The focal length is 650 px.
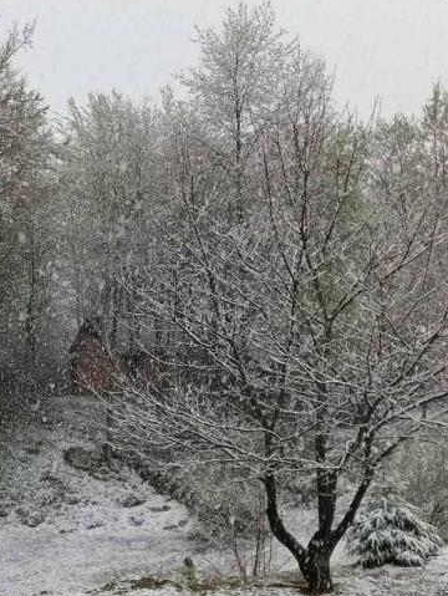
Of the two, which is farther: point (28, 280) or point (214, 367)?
point (28, 280)

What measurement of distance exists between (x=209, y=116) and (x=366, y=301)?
13.2 meters

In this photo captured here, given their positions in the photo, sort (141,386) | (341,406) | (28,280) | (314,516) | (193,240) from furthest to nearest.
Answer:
(28,280) > (141,386) > (314,516) > (193,240) > (341,406)

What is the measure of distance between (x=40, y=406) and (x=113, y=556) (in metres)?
9.35

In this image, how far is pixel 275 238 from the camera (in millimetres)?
6978

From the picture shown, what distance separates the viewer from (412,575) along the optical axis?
320 inches

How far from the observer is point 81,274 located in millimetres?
24241

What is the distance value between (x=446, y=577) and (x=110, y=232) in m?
16.8

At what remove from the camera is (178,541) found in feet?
47.1

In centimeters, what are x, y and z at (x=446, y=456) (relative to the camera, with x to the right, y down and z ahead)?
(444, 319, 1327)

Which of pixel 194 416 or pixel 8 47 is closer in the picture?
pixel 194 416

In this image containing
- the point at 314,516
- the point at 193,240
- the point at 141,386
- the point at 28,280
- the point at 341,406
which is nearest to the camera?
the point at 341,406

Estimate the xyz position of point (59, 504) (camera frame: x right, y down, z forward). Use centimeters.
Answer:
(-426, 534, 1622)

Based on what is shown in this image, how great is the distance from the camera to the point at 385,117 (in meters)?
31.2

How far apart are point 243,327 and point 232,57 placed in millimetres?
13448

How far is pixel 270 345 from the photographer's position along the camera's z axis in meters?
7.05

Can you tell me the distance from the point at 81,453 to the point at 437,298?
38.9 feet

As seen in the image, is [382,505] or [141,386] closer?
[382,505]

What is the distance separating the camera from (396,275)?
7.60m

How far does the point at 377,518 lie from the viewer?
30.1 feet

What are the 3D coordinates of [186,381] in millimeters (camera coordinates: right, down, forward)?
(-856, 1862, 14332)

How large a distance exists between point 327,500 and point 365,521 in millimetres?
2136

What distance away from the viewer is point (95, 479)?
17818mm
